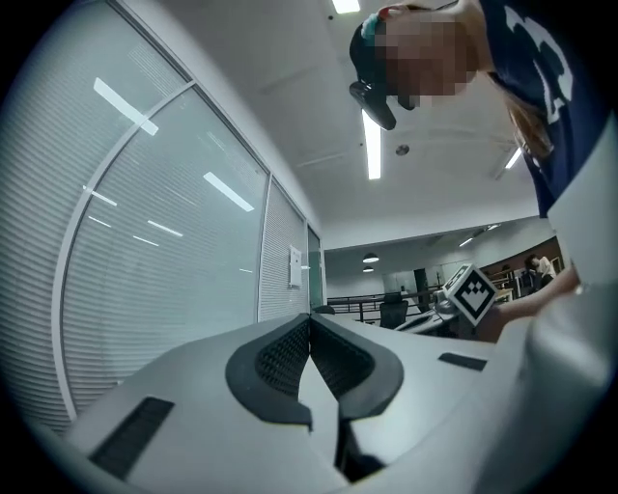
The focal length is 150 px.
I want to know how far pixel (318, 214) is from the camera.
3.30 m

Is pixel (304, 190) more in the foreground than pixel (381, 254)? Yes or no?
yes

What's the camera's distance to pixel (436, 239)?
6.02 m

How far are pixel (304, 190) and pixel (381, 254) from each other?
5.93 m

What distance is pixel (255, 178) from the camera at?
1.19 m

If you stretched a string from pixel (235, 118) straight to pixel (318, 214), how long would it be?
2.55 m

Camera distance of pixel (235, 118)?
0.92 m

